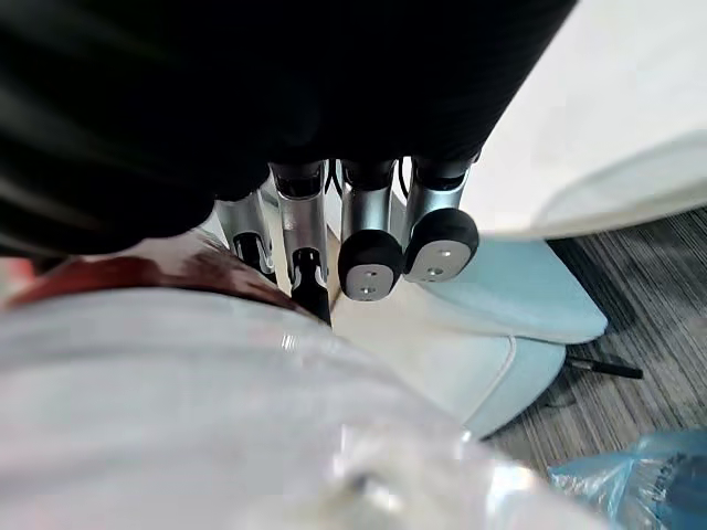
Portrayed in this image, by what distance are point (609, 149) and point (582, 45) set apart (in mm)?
59

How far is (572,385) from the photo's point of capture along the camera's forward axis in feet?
2.223

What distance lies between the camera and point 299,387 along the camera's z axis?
73 millimetres

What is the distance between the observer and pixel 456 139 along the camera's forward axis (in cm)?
7.9

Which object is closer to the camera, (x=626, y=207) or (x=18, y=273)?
(x=18, y=273)

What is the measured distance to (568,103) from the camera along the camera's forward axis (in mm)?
159

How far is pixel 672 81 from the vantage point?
11.9cm

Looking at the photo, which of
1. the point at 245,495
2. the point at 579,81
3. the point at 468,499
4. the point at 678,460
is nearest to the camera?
the point at 245,495

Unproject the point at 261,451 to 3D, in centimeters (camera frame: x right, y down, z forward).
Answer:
(-1.6, 3.4, 6.5)

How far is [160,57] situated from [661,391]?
77.1 cm

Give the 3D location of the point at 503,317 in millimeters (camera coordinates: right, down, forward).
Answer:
(217, 54, 459)

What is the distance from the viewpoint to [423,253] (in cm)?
12.6

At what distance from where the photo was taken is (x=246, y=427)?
6.6 cm

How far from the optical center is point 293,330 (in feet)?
0.259

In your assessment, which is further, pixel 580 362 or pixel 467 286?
pixel 580 362

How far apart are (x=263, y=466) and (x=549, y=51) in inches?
8.89

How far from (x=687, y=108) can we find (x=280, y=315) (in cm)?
15.5

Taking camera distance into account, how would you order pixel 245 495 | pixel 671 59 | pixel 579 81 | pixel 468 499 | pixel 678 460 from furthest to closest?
pixel 678 460
pixel 579 81
pixel 671 59
pixel 468 499
pixel 245 495

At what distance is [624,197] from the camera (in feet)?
0.432

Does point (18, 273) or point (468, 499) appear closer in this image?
point (18, 273)

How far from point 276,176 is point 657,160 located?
139 mm

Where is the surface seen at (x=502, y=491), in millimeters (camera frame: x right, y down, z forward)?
(63, 85, 133)
